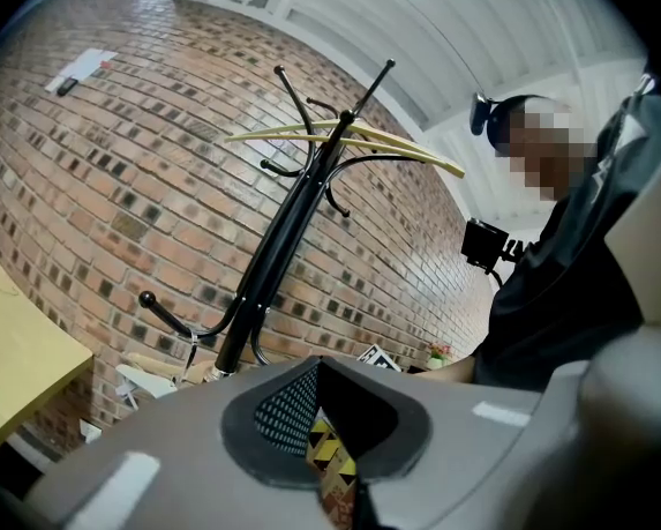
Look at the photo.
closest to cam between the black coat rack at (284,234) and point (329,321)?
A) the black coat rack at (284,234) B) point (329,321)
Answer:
A)
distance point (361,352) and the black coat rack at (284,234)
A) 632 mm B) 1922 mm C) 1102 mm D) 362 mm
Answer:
A)
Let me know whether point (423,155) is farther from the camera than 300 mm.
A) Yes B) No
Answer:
B)
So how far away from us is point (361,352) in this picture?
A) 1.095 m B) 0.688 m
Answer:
B)
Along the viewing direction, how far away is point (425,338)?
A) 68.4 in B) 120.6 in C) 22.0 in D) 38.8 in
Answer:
D)
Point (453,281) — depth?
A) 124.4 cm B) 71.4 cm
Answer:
A)
